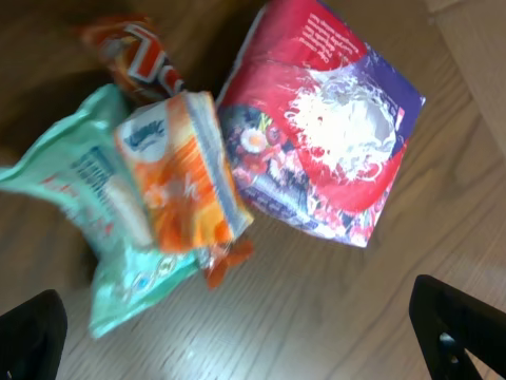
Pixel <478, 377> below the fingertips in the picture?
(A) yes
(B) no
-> A
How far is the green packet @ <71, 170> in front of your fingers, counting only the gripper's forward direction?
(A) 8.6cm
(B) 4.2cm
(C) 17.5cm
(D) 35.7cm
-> A
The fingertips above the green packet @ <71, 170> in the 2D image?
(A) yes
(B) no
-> B
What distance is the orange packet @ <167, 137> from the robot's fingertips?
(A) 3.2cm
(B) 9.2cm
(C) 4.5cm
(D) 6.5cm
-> B
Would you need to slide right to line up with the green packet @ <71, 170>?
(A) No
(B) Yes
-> A
